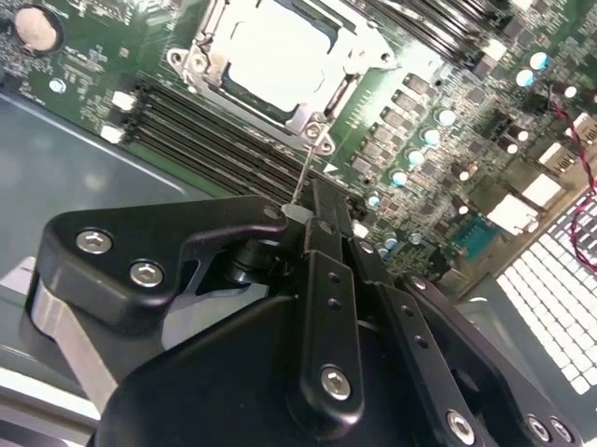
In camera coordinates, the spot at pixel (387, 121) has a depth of 20 cm.
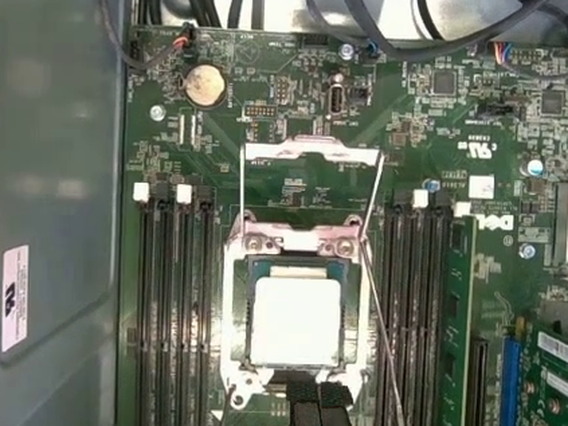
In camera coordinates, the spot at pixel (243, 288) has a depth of 28 cm.
